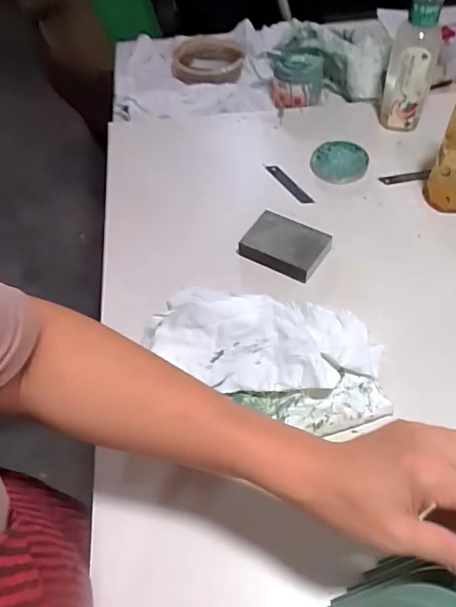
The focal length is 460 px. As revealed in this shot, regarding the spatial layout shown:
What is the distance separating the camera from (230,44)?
2.841 ft

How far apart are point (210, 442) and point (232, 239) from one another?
2.124 ft

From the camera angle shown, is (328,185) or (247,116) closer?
(328,185)

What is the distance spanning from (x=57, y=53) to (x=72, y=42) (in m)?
0.072

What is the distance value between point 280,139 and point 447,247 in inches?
12.64

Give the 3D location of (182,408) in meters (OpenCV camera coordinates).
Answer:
(-0.028, 0.068, 0.293)

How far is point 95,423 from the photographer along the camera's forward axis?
297mm

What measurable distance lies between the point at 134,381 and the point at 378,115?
641 mm

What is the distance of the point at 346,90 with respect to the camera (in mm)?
807

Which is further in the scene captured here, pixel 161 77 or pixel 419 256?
pixel 161 77

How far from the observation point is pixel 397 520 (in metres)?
0.238

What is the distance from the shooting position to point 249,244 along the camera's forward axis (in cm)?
57.8

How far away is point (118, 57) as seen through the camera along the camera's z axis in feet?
3.163

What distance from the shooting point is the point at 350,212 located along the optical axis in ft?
2.102

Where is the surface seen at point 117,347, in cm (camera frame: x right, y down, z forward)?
(-7.2, 3.0, 31.1)

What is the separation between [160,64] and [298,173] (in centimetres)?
42.5

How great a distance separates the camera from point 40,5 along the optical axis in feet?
3.761

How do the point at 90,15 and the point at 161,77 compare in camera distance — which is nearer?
the point at 161,77

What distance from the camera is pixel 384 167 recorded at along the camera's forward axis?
666 millimetres

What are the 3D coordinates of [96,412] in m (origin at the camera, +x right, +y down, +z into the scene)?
(-0.082, 0.070, 0.294)

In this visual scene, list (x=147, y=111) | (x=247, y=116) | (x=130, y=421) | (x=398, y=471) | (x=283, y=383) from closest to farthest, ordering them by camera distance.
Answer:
(x=398, y=471) < (x=130, y=421) < (x=283, y=383) < (x=247, y=116) < (x=147, y=111)

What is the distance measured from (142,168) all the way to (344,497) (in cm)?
74.8

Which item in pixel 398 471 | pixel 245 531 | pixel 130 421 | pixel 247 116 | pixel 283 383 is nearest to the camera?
pixel 398 471
